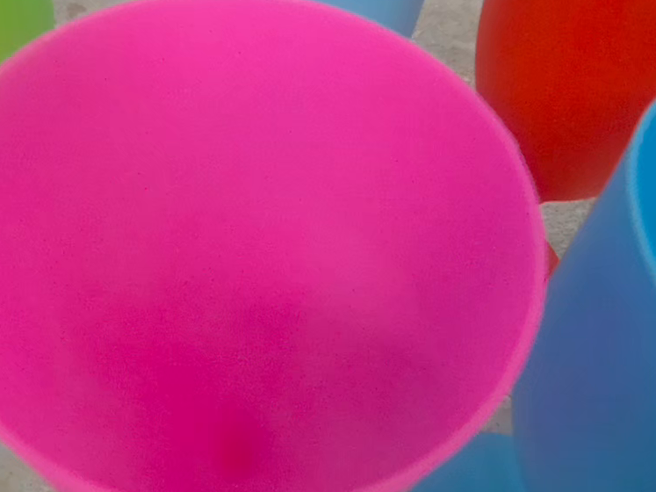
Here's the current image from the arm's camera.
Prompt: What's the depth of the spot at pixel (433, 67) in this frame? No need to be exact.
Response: The distance between the lens and the spot at pixel (433, 67) is 9 centimetres.

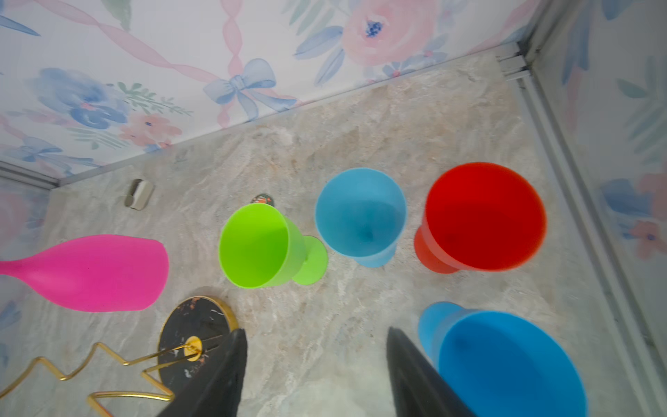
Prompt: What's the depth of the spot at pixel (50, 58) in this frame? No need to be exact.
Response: The distance between the lens and the spot at pixel (50, 58) is 37 centimetres.

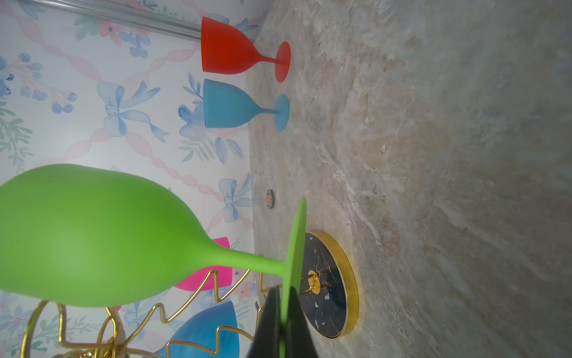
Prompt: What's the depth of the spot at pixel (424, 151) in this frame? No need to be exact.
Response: The distance between the lens and the spot at pixel (424, 151) is 19 centimetres.

